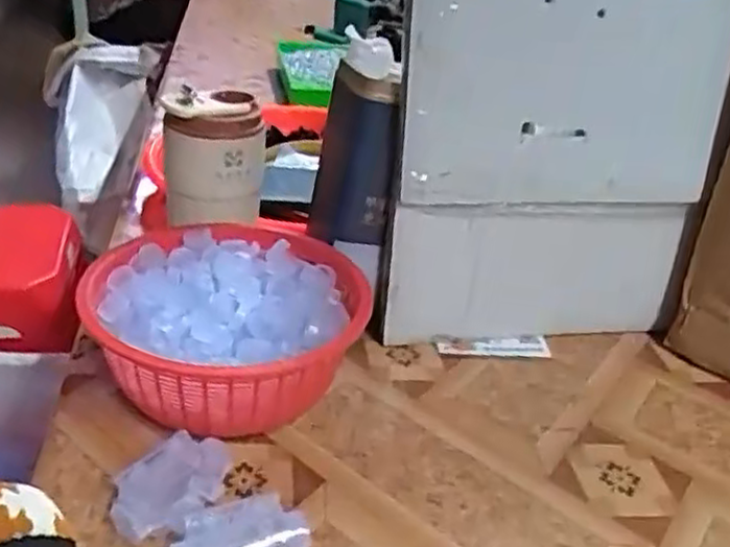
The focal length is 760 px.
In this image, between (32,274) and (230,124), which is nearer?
(230,124)

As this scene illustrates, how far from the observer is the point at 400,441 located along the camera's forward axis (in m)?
0.501

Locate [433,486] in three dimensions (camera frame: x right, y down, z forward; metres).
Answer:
(0.042, 0.131, 0.466)

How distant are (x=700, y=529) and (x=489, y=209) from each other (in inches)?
9.90

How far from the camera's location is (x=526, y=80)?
1.992ft

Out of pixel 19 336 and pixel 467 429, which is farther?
pixel 19 336

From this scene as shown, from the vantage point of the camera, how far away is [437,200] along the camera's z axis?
1.797 feet

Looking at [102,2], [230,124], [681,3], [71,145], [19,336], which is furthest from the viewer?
[102,2]

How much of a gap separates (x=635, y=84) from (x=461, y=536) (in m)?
0.378

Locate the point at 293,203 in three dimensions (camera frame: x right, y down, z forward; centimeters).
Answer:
(-6.7, -6.7, 72.1)

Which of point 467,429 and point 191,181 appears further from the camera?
point 191,181

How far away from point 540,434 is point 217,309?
236 mm

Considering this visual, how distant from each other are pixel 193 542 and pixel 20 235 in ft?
3.155

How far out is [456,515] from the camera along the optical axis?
0.450 m

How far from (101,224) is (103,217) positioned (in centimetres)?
2.5

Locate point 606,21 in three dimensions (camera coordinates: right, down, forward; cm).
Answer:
(16.5, -17.2, 51.9)

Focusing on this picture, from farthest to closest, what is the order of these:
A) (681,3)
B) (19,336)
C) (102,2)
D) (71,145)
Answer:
1. (102,2)
2. (71,145)
3. (19,336)
4. (681,3)

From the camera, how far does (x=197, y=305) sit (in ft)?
1.687

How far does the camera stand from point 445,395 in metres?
0.548

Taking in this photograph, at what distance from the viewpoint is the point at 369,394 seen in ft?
1.790

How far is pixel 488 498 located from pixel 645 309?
0.257 m

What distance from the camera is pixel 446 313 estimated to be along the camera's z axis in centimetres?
63.8

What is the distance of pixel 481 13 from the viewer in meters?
0.530
